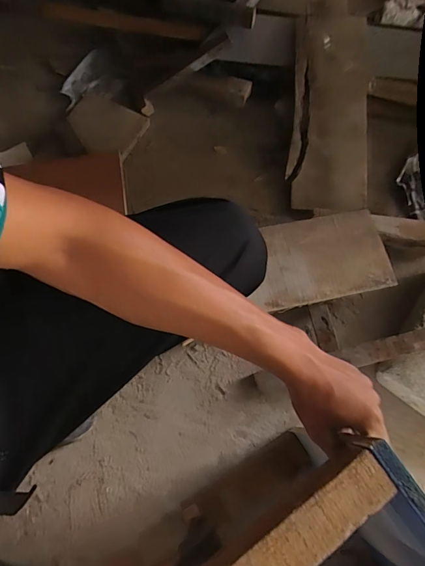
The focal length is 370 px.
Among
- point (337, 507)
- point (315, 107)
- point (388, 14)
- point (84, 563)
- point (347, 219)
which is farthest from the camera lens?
point (388, 14)

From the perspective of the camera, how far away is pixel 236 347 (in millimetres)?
330

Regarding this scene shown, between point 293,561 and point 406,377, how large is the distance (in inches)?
14.44

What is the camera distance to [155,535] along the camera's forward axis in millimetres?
536

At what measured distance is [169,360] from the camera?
0.61 metres

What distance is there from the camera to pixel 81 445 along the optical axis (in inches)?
22.38

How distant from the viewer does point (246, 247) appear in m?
0.40

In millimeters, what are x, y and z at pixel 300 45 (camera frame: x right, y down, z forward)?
(182, -490, 758)

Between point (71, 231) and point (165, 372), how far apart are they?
0.40 metres

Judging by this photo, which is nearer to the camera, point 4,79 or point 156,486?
point 156,486

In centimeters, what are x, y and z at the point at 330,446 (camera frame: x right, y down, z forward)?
(11.3, 15.8, 35.3)

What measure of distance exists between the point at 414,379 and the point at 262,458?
259 millimetres

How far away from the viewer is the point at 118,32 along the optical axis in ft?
2.63

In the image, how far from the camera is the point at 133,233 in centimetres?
28.7

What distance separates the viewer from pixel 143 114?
75.7 centimetres

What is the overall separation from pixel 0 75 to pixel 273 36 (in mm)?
583

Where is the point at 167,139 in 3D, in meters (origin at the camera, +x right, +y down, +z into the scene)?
(-0.095, -0.301, 0.769)

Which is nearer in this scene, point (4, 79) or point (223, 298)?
point (223, 298)

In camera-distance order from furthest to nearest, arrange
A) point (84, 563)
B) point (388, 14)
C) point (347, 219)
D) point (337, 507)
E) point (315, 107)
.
point (388, 14)
point (315, 107)
point (347, 219)
point (84, 563)
point (337, 507)

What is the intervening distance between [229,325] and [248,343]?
0.090ft

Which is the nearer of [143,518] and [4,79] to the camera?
[143,518]

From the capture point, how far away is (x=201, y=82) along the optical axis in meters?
0.76

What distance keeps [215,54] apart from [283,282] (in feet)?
1.57
